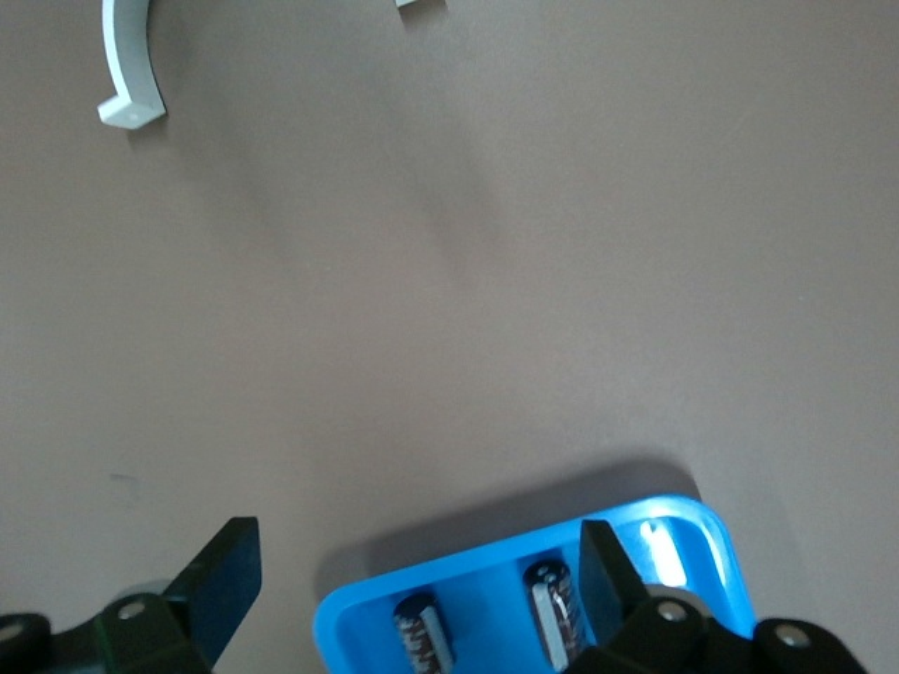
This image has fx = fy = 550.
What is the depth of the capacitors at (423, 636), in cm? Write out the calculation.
Physical size ≈ 2.7 cm
Edges: (403, 643), (444, 629)
Size in the image = √((444 − 403)² + (643 − 629)²) = 43 px
Distance from the camera = focal length × physical size ÷ size in the image = 550 × 2.7 ÷ 43 = 34.5 cm
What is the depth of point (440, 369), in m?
0.336
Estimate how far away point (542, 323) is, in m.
0.324
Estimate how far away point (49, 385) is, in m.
0.361
